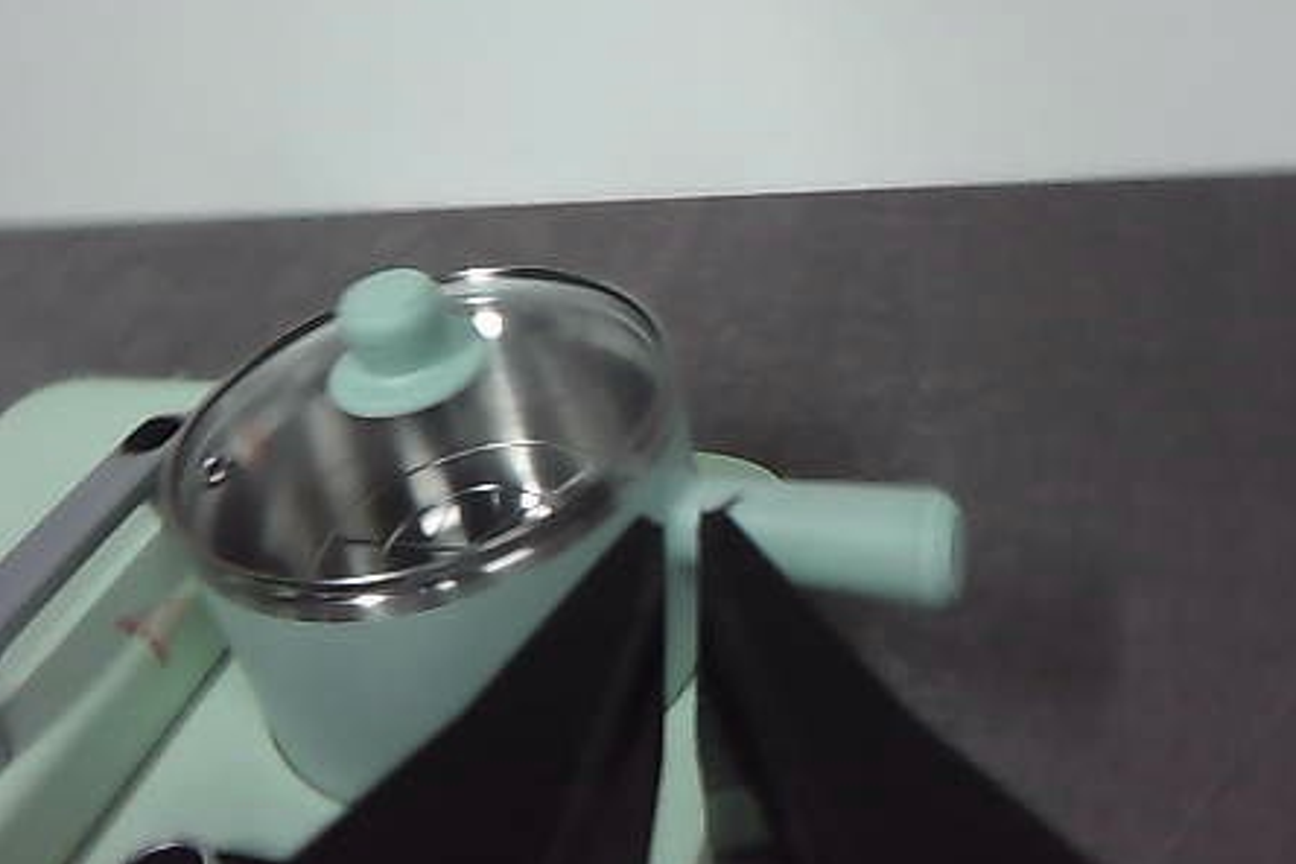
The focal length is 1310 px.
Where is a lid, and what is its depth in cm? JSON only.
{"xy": [427, 439], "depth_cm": 45.9}
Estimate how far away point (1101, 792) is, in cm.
41.2
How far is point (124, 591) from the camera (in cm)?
43.6
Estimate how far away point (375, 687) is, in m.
0.356
